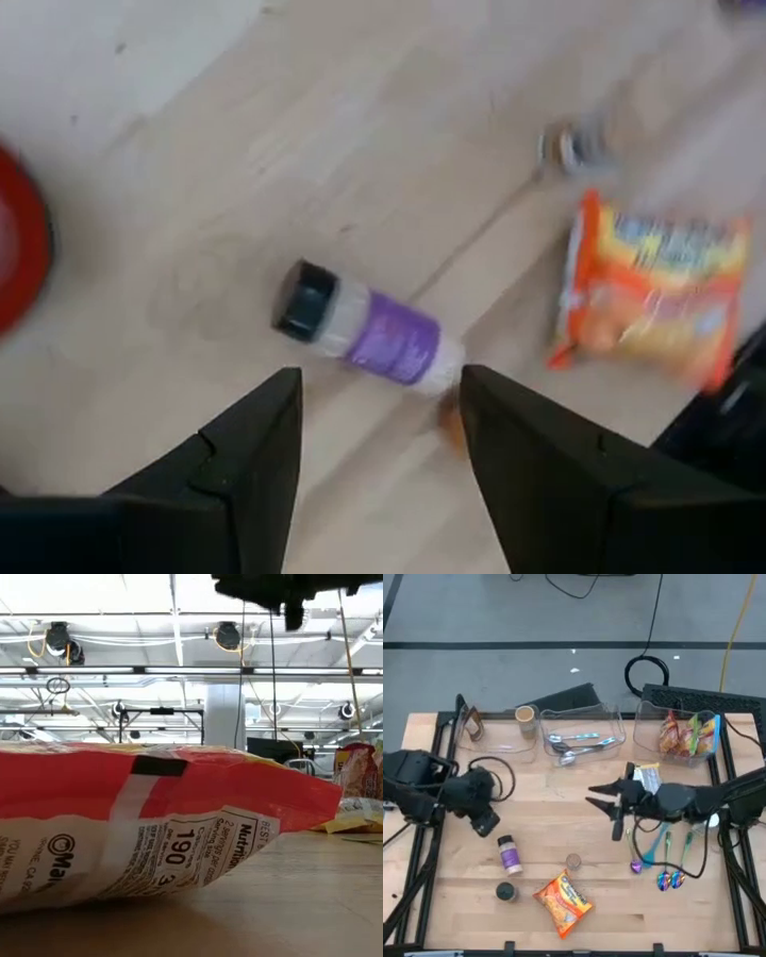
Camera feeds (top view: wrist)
To center the gripper on the noodle packet at (650, 299), go left or right?
right
Distance from the end of the fingers to the bottle at (364, 326), please. (in cm)
17.7 centimetres
Tell me whether the jaws would still fall short of the noodle packet at (650, 299) once pushed 50 centimetres along their axis.
no
